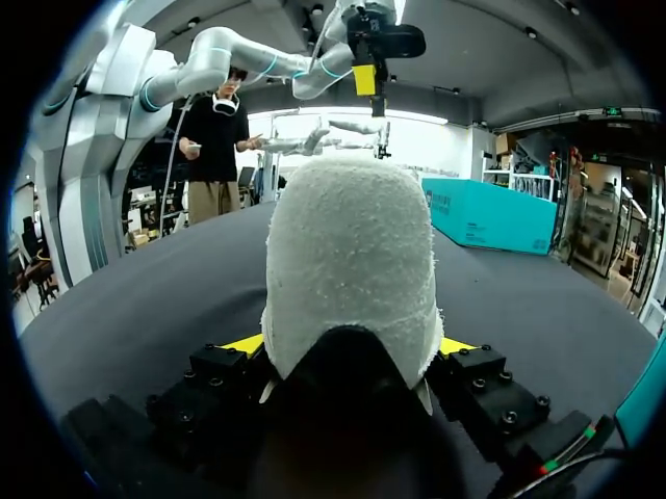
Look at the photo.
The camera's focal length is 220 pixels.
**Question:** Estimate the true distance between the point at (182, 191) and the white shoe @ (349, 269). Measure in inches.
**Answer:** 177.1 inches or so.

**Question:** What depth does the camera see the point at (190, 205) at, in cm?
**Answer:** Depth: 104.2 centimeters.

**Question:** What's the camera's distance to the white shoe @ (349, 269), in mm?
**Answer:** It's roughly 66 millimeters from the lens.

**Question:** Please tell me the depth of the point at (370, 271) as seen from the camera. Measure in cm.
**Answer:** Looks like 6.6 centimeters.

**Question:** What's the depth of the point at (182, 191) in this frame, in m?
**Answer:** 3.086 meters or so.

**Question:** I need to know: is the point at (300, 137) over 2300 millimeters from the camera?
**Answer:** no

